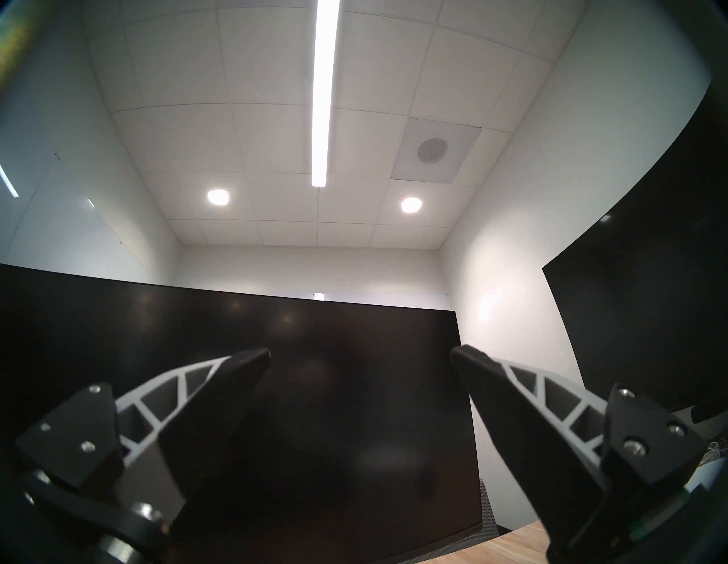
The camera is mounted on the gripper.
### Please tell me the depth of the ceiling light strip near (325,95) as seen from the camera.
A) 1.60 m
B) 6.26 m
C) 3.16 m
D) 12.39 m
A

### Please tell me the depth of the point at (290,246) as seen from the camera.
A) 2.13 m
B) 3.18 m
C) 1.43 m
B

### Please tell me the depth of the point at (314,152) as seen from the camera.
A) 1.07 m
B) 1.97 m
B

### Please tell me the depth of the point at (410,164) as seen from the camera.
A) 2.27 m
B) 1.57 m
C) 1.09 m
A

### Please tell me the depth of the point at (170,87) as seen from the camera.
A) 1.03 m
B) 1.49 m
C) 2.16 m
B

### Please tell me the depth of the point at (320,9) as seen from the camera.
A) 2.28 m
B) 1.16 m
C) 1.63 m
B

